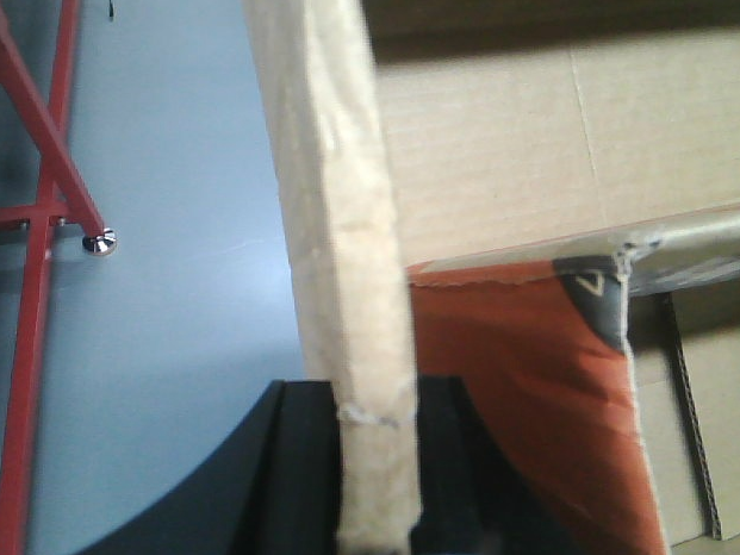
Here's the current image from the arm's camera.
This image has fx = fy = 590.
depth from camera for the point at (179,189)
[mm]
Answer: 1065 mm
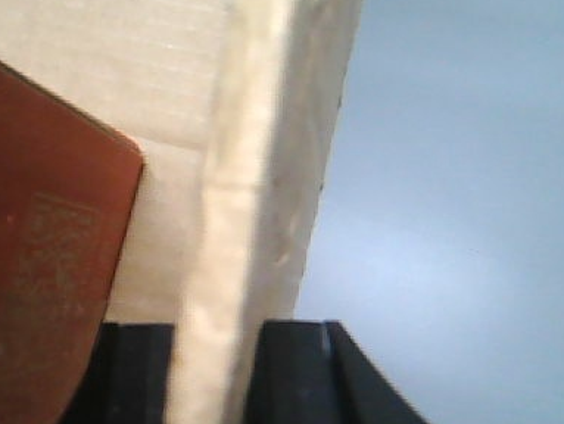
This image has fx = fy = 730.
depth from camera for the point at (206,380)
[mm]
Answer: 91 mm
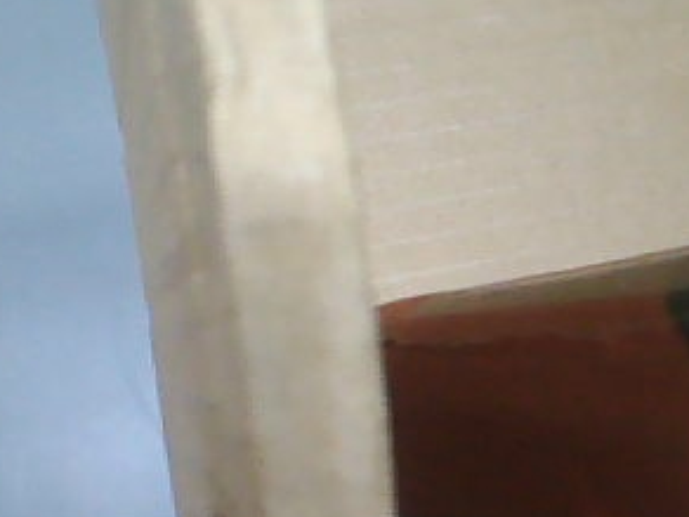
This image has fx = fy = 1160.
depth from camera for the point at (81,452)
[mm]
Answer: 1053 mm
